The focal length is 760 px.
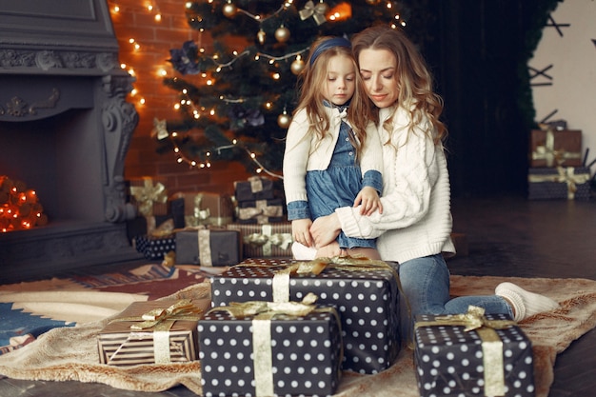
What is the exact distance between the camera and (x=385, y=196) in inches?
106

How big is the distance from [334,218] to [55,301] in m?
1.52

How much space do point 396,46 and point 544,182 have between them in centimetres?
421

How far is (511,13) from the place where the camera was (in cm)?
710

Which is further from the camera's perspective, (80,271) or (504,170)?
(504,170)

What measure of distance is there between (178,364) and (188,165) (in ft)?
9.99

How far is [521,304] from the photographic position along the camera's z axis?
8.77ft

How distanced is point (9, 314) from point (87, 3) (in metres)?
1.89

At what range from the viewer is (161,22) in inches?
201

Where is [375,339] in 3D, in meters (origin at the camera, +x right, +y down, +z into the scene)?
(0.23, 0.42, 2.27)

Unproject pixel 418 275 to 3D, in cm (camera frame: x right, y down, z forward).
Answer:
(42, 27, 263)

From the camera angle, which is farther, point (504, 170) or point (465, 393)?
point (504, 170)

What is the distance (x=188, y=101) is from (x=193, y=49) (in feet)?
1.09

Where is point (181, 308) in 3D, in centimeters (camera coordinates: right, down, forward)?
(-39, 37, 255)

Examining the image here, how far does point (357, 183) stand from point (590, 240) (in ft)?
7.51

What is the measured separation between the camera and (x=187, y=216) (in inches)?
186

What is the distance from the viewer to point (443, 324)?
82.9 inches

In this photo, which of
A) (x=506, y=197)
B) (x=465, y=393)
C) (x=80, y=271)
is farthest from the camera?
(x=506, y=197)

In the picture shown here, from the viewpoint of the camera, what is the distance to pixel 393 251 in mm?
2740

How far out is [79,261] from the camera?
436 centimetres

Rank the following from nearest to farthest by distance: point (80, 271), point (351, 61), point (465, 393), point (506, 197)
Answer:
point (465, 393) < point (351, 61) < point (80, 271) < point (506, 197)

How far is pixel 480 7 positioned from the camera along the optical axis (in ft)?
22.8

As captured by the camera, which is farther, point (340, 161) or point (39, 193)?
point (39, 193)
